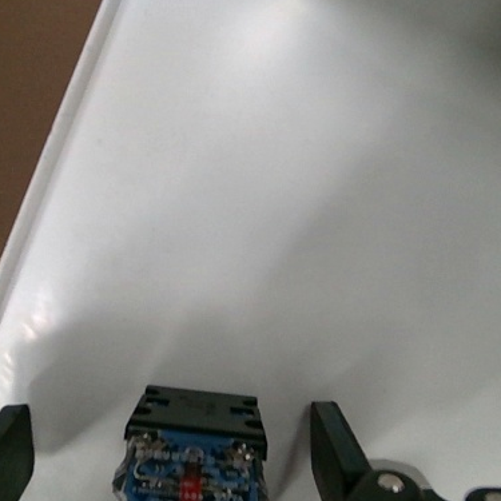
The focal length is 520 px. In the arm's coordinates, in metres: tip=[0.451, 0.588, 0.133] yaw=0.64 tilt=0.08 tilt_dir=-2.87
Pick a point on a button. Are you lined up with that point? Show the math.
Button: at (190, 458)
Where the gripper would land: (170, 416)
Error right in the image ≈ 0.009 m
Error up in the image ≈ 0.004 m
Image right, in the arm's axes = (cos(yaw), sin(yaw)) = (cos(0.64), sin(0.64)) = (0.802, 0.597)
Image up, in the arm's axes = (-sin(yaw), cos(yaw)) = (-0.597, 0.802)
Move = error right × image right + error up × image up = 0.009 × (0.802, 0.597) + 0.004 × (-0.597, 0.802) = (0.005, 0.009) m
Target = tip + move = (0.451, 0.588) + (0.005, 0.009) = (0.456, 0.597) m
Distance to move = √(0.005² + 0.009²) = 0.010 m
Lined up (within 0.02 m)? 0.010 < 0.02, so yes
